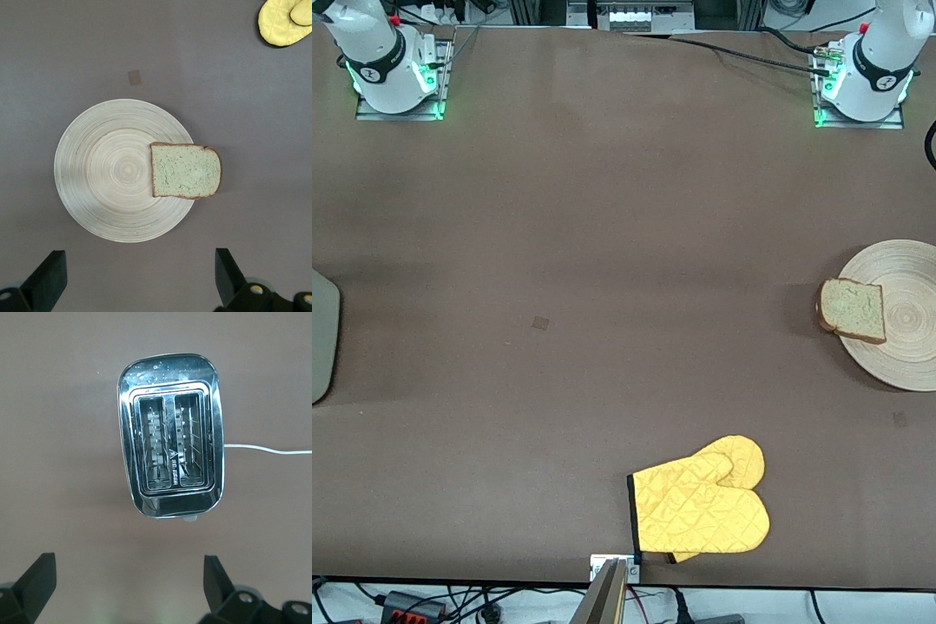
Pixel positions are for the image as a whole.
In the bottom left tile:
Q1. In the image from the wrist camera, what shift lines the gripper up on the toaster at <170, 461>, in cm?
A1. 5 right / 4 up

Q2. Would the hand remain short of the toaster at <170, 461> following a 9.4 centimeters forward move along its axis? Answer yes or no.
A2. yes

